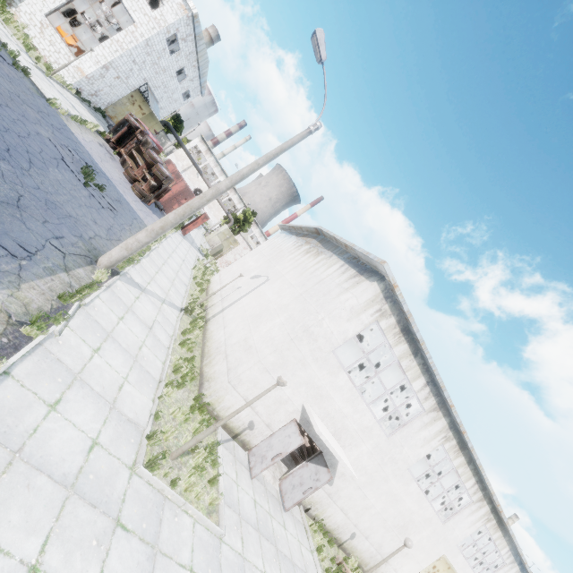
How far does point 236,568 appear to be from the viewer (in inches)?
267

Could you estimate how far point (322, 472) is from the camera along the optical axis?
37.1ft

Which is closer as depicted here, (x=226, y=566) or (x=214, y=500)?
(x=226, y=566)

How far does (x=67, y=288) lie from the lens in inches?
291

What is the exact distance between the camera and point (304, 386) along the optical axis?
1086cm

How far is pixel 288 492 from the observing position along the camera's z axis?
1135 centimetres

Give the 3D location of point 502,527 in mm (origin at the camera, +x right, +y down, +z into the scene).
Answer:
(12983, 14488, 17203)

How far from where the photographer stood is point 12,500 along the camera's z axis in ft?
12.4

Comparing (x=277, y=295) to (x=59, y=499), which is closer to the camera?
(x=59, y=499)

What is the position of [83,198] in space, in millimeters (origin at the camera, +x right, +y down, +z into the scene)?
(-8367, -3638, 11820)

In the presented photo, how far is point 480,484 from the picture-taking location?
1541 centimetres

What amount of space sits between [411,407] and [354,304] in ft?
66.8

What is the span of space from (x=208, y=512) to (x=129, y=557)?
2707 millimetres

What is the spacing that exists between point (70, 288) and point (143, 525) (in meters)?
5.74

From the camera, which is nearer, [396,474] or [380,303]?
[380,303]

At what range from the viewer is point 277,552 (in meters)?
8.81

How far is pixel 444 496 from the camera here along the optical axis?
30797 millimetres

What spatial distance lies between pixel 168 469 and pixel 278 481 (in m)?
7.21

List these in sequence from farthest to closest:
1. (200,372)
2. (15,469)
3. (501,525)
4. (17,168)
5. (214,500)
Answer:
1. (501,525)
2. (200,372)
3. (17,168)
4. (214,500)
5. (15,469)

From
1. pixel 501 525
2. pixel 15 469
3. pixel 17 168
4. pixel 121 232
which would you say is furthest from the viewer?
pixel 501 525

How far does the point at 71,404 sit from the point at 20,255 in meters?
3.72

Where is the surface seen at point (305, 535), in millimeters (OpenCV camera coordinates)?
(766, 9920, 11398)

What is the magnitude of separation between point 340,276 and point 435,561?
17.9 meters
